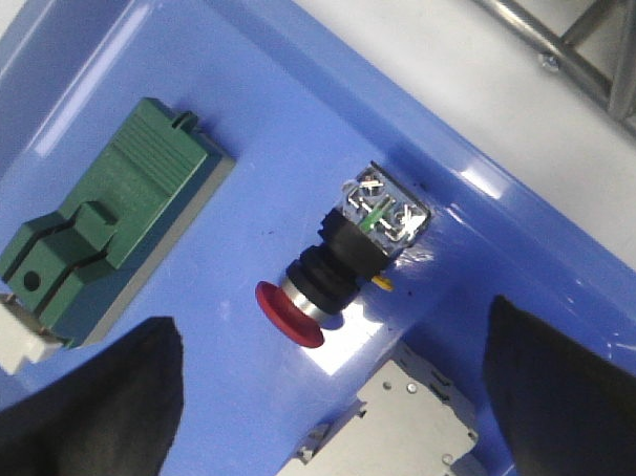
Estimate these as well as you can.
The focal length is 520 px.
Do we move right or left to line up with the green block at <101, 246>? Left.
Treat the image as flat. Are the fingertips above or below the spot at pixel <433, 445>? Above.
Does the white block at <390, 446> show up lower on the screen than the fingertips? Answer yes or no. Yes.
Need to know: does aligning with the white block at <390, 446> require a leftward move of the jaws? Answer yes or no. No.
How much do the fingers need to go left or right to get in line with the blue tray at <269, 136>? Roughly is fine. Left: 3 cm.
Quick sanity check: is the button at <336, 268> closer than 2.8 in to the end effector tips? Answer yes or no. No.
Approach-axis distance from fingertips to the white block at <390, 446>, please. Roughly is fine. 5 cm.
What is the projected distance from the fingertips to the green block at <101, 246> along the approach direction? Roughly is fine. 11 cm.
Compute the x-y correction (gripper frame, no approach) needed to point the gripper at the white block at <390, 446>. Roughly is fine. Right: 2 cm, down: 7 cm.
